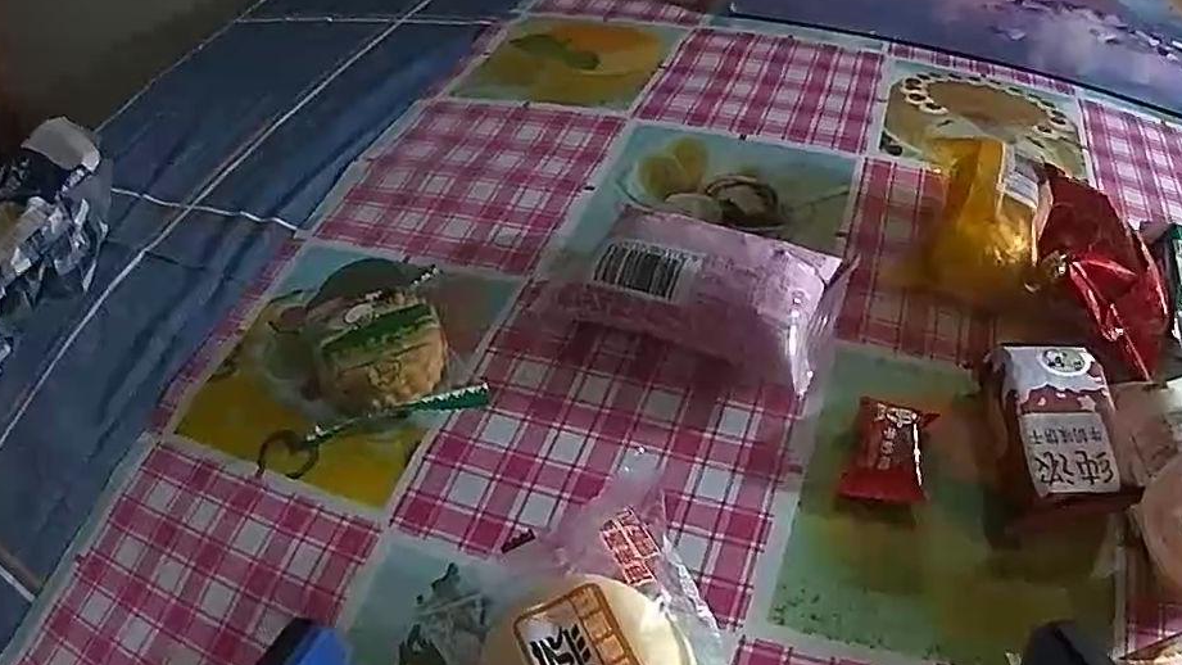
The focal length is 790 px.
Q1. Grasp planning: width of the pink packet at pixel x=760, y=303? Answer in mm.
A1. 47

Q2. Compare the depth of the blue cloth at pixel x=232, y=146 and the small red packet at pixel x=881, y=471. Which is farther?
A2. blue cloth

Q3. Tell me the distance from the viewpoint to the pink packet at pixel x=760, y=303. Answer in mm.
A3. 267

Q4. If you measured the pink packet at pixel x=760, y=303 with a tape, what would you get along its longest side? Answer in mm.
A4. 92

